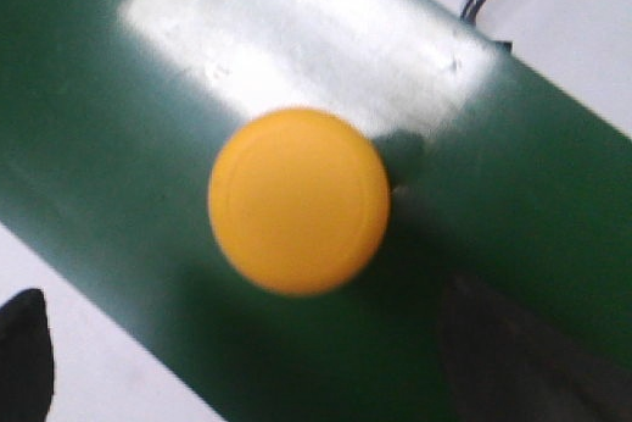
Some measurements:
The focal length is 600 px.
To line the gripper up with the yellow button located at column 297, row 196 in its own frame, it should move 0.8 cm right and 2.4 cm up.
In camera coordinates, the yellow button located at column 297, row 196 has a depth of 11.6 cm.
